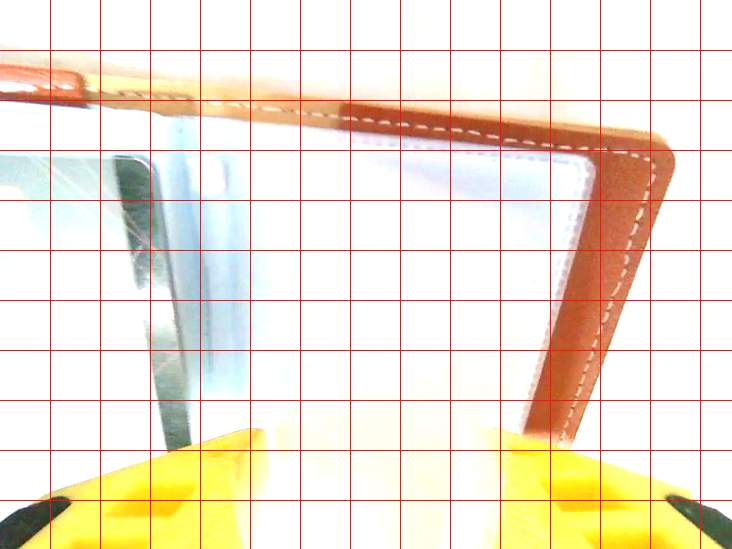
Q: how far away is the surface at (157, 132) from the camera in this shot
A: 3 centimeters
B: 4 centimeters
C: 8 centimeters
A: C
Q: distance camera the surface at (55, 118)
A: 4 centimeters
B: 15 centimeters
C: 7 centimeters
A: C
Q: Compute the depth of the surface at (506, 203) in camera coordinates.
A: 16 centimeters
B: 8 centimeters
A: B
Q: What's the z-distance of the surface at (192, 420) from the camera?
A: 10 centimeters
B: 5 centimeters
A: A
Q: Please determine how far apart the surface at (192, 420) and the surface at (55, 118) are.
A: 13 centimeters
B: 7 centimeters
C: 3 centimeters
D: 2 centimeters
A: B
